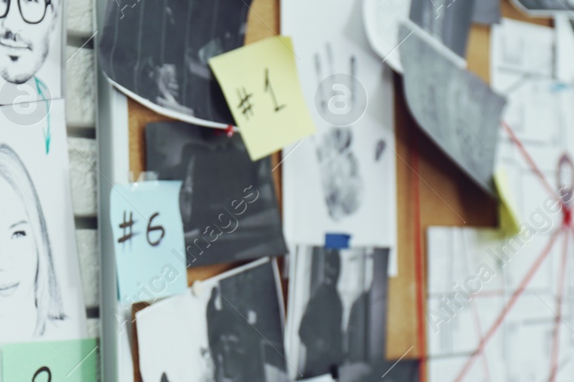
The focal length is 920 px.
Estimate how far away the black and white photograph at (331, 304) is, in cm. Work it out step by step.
Edge pixels: (315, 246), (315, 376)
Physical span ≈ 12.1 cm
Apparent span = 376 - 246 = 130 px
Distance = focal length × physical span / apparent span = 920 × 12.1 / 130 = 85.6 cm
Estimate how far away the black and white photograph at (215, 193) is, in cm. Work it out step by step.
Edge pixels: (189, 123), (189, 266)
Physical span ≈ 11.9 cm
Apparent span = 266 - 123 = 143 px
Distance = focal length × physical span / apparent span = 920 × 11.9 / 143 = 76.6 cm
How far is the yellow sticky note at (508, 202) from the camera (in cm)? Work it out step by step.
Edge pixels: (501, 167), (509, 238)
Physical span ≈ 7.8 cm
Apparent span = √((509 - 501)² + (238 - 167)²) = 71 px
Distance = focal length × physical span / apparent span = 920 × 7.8 / 71 = 101.1 cm
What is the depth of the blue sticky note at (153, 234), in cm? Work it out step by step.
Edge pixels: (143, 181), (151, 301)
Physical span ≈ 9.3 cm
Apparent span = √((151 - 143)² + (301 - 181)²) = 120 px
Distance = focal length × physical span / apparent span = 920 × 9.3 / 120 = 71.3 cm
